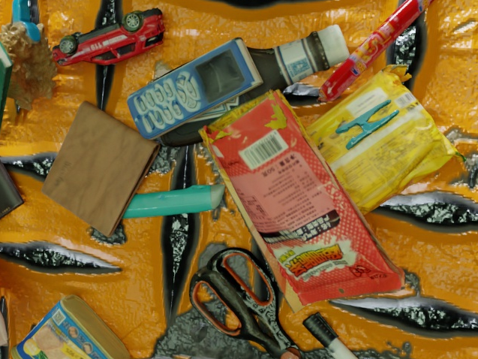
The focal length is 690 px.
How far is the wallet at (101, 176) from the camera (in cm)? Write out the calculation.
Edges: (122, 122), (73, 214)
Real span ≈ 11.0 cm
Span in pixels = √((122 − 73)² + (214 − 122)²) = 104 px
Depth = focal length × real span ÷ span in pixels = 690 × 11.0 ÷ 104 = 73.0 cm
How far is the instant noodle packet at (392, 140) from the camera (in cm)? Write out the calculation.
Edges: (337, 179), (430, 114)
Real span ≈ 10.5 cm
Span in pixels = √((430 − 337)² + (179 − 114)²) = 113 px
Depth = focal length × real span ÷ span in pixels = 690 × 10.5 ÷ 113 = 64.1 cm
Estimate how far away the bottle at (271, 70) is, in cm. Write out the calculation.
Edges: (158, 139), (343, 34)
Real span ≈ 20.7 cm
Span in pixels = √((343 − 158)² + (139 − 34)²) = 213 px
Depth = focal length × real span ÷ span in pixels = 690 × 20.7 ÷ 213 = 67.1 cm
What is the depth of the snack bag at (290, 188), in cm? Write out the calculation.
Edges: (243, 105), (350, 297)
Real span ≈ 20.1 cm
Span in pixels = √((350 − 243)² + (297 − 105)²) = 220 px
Depth = focal length × real span ÷ span in pixels = 690 × 20.1 ÷ 220 = 63.0 cm
